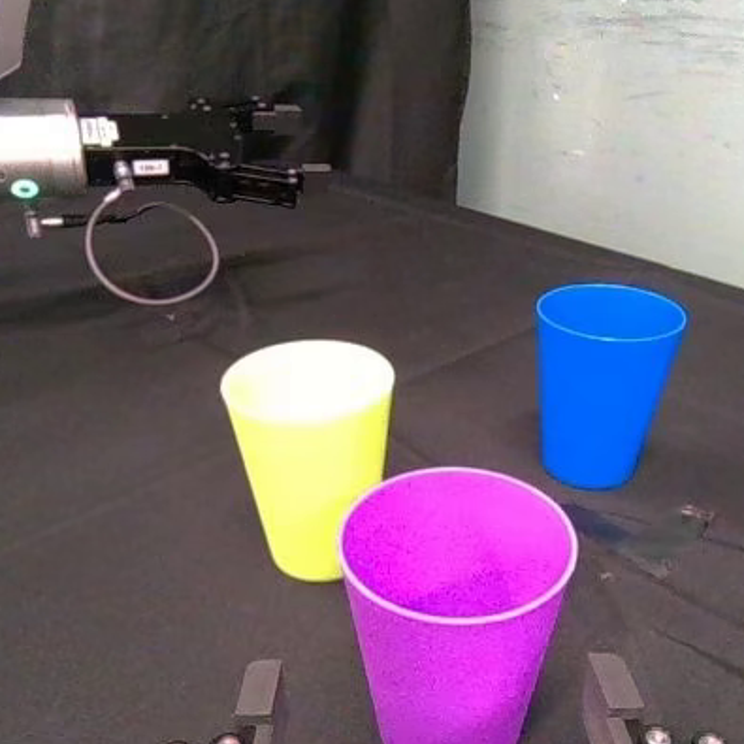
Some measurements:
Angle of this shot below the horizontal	27°
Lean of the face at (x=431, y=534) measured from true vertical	7°
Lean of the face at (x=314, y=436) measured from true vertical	8°
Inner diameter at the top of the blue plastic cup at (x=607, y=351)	6 cm
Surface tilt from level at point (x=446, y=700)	81°
